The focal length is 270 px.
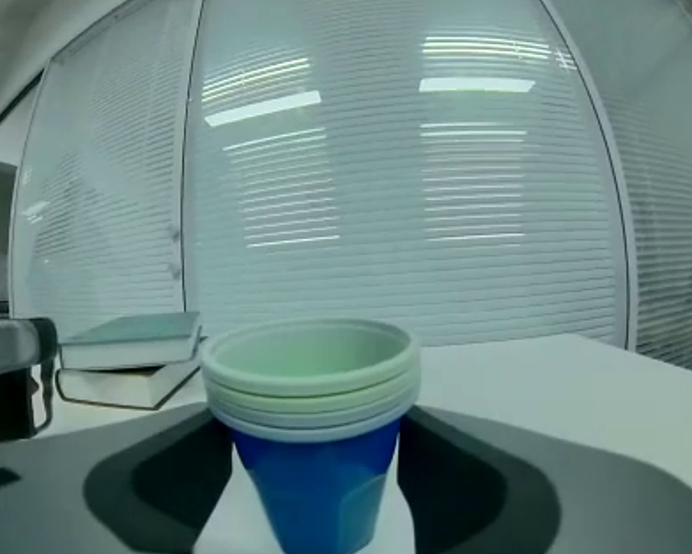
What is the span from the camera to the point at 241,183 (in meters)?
0.588

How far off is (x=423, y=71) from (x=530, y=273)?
1.721ft

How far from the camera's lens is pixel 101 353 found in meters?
0.237

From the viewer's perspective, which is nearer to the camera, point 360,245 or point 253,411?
point 253,411

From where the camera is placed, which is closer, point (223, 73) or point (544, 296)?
point (544, 296)

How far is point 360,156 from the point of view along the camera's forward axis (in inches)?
22.16

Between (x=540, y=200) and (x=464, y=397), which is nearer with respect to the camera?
(x=464, y=397)

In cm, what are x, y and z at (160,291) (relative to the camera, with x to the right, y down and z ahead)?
(-48.6, 4.0, 60.5)

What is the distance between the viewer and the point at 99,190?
24.80 inches

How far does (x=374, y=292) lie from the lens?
1.843 feet

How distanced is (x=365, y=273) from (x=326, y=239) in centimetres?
11.0

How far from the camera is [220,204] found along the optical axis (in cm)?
59.3

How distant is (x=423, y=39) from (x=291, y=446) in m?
0.838

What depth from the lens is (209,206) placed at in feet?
1.956

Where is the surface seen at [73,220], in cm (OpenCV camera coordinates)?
(-93.4, -19.3, 64.1)

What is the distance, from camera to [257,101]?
0.584 meters

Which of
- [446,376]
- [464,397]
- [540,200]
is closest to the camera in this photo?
[464,397]

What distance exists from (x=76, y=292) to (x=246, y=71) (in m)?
0.887

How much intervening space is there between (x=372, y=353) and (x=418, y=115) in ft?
2.026

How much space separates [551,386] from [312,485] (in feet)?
1.112

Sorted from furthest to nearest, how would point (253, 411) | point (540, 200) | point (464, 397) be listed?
1. point (540, 200)
2. point (464, 397)
3. point (253, 411)

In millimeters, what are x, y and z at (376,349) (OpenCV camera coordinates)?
(12, 27, 99)

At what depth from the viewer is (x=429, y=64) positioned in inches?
21.43
